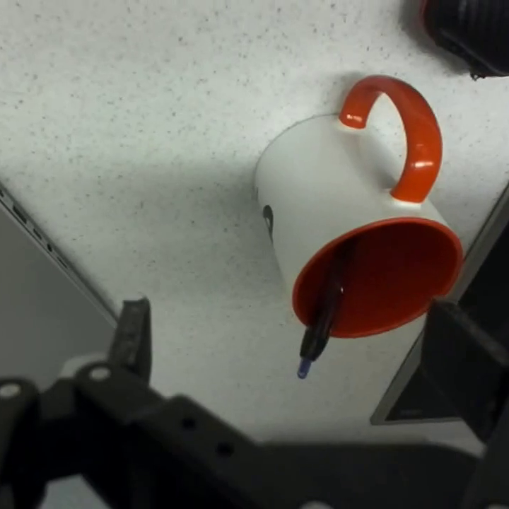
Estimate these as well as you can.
Q1. What's the grasp width for the mug, in centimeters?
A1. 8.1 cm.

Q2. Tell me the distance between the camera and the mug. Give it in centimeters.
A2. 24.7 cm.

Q3. What's the overall length of the mug, in centimeters?
A3. 12.2 cm.

